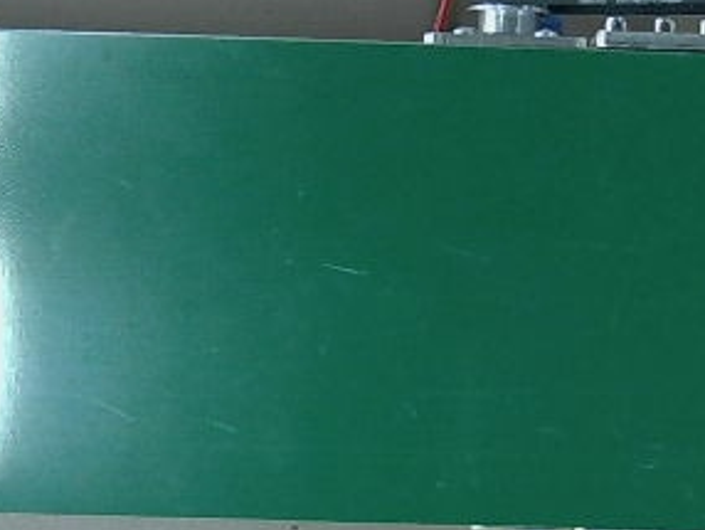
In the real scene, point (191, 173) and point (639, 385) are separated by 15.5 centimeters, point to point.
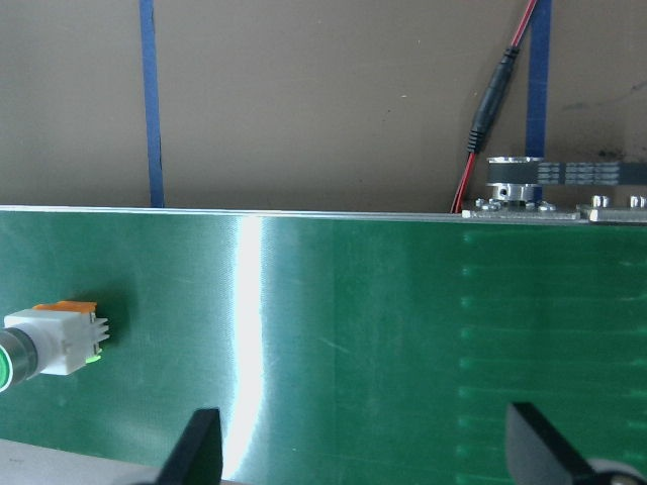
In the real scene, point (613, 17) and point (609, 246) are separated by 13.2 centimeters, point to point.
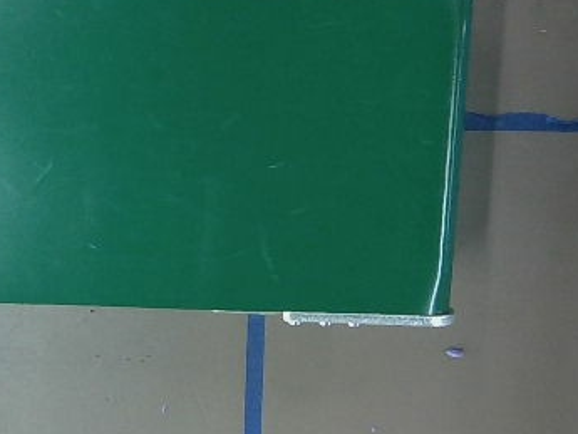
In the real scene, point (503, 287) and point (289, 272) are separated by 14.6 centimeters, point to point.
